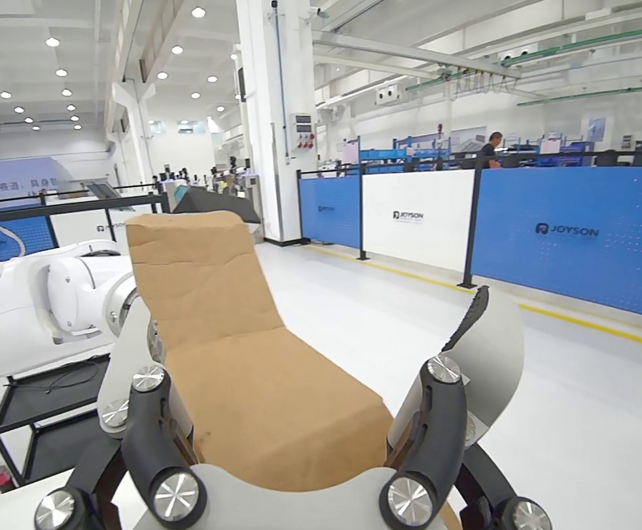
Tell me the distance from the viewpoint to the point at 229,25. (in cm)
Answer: approx. 527.9 cm
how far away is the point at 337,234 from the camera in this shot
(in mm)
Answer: approx. 4319 mm
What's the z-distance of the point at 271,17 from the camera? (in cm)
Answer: approx. 378.1 cm
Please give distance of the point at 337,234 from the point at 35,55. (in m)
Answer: approx. 6.248 m
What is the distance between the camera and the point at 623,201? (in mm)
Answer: approx. 2067 mm
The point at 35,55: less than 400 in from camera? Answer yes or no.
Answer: yes
